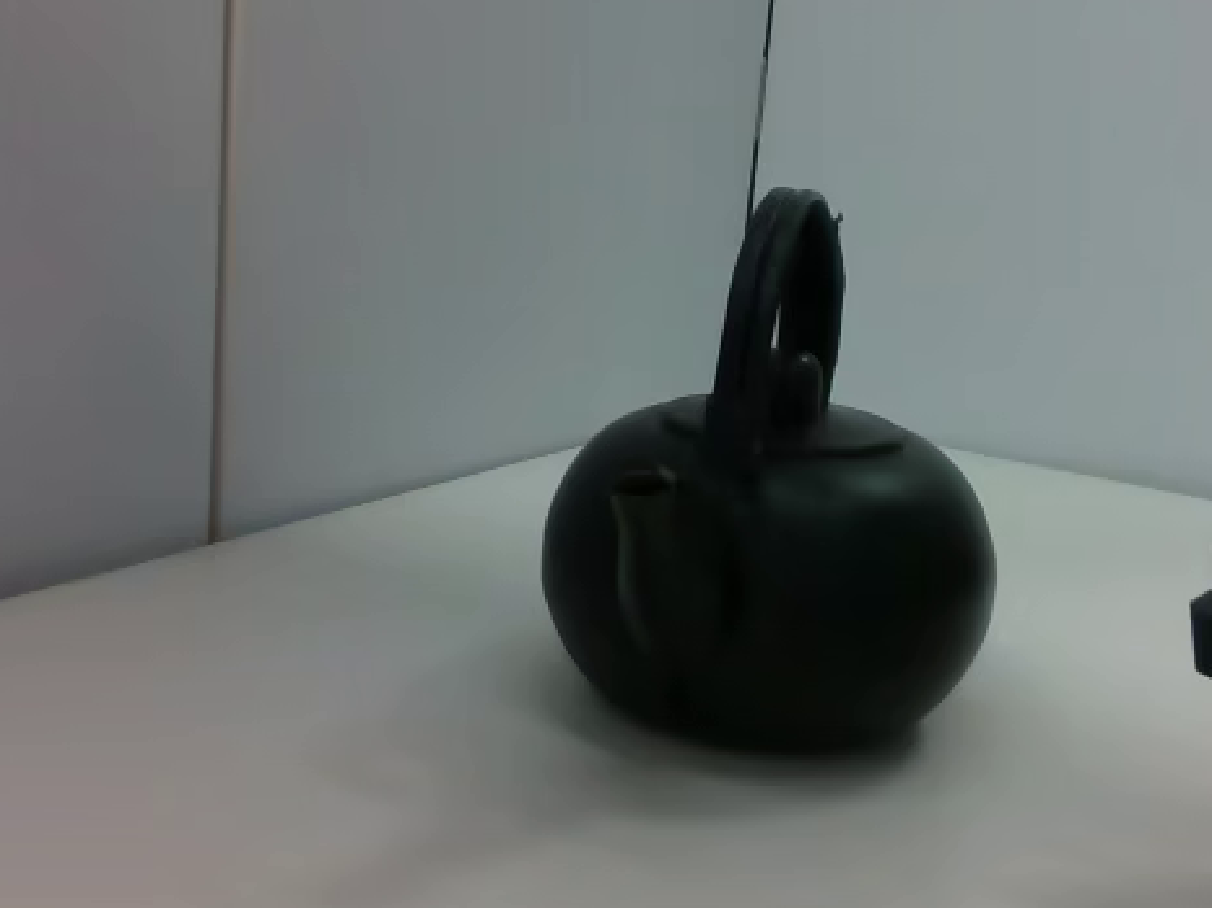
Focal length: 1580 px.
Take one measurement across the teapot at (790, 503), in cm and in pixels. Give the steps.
True size ~ 11.7 cm
Opposite edges: (652, 404), (980, 640)
Apparent size = sqrt((980 - 652)**2 + (640 - 404)**2) = 404 px
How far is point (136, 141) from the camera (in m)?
0.533
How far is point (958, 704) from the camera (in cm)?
49.6
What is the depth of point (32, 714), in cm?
43.5
